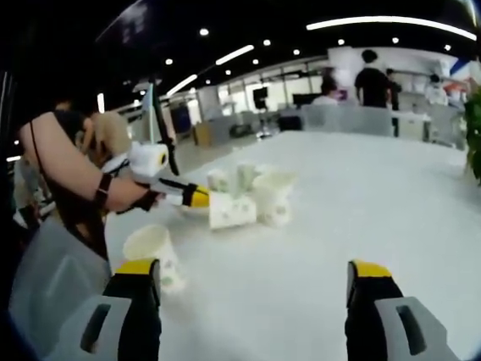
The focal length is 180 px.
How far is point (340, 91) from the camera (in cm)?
246.7
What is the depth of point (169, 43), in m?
2.679
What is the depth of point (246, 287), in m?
0.218
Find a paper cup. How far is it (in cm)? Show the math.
Location: (229, 210)
Endpoints: (209, 211), (256, 211)
Span in pixels = 256 - 209 = 47 px
True span ≈ 8.8 cm
Distance = focal length × true span / span in pixels = 180 × 8.8 / 47 = 33.7 cm
